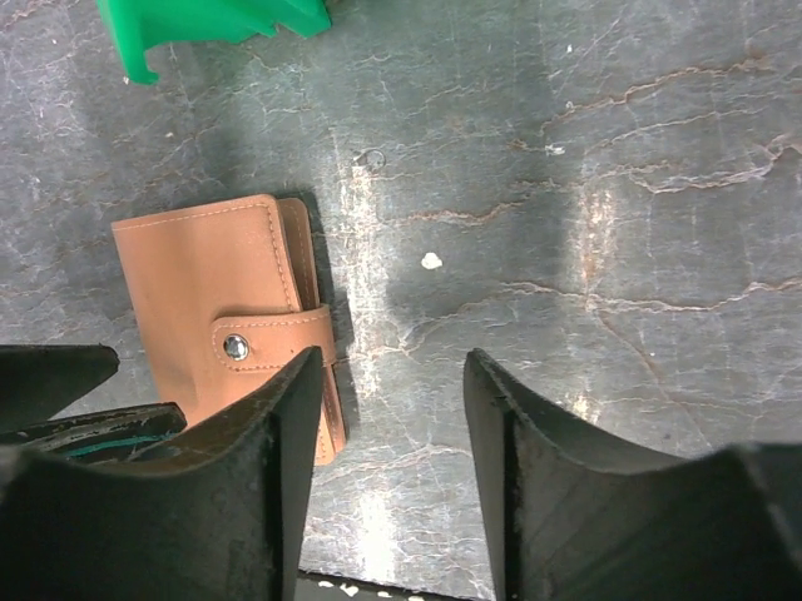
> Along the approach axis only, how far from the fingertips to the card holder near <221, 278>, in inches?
1.5
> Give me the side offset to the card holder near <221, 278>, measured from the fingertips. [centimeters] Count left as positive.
6.1
